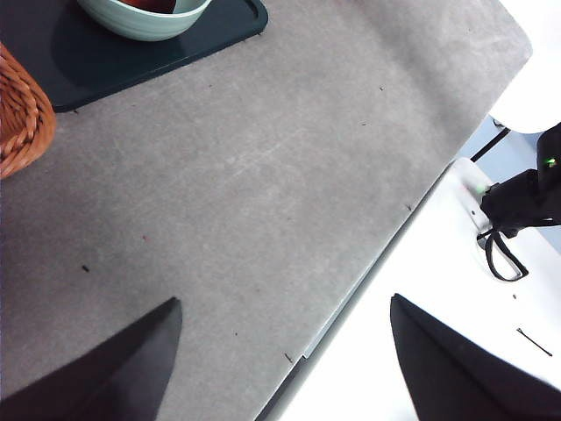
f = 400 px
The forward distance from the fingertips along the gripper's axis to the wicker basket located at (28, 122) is 12 cm.
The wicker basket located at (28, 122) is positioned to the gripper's left.
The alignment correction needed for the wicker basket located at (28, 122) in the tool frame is 14 cm to the left and 4 cm up.
